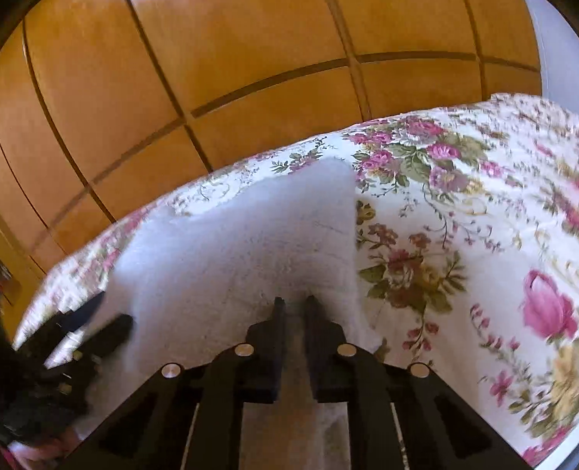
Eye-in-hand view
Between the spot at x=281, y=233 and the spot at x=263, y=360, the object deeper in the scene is the spot at x=281, y=233.
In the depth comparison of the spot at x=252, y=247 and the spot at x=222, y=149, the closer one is the spot at x=252, y=247.
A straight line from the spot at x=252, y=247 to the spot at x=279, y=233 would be 18 mm long.
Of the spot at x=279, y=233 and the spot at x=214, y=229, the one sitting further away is the spot at x=214, y=229.
